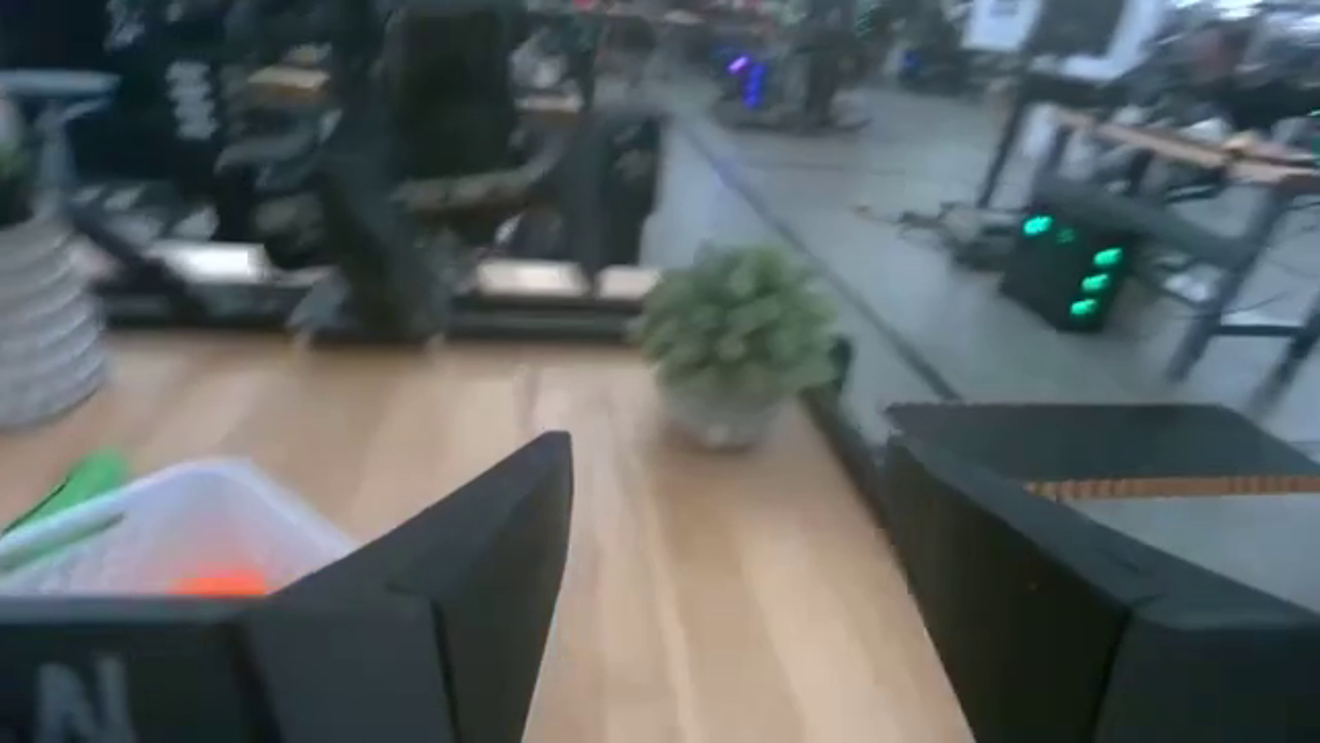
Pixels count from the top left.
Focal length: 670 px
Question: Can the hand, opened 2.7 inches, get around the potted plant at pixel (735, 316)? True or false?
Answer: False

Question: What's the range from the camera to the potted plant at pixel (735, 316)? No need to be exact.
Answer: 17 inches or so.

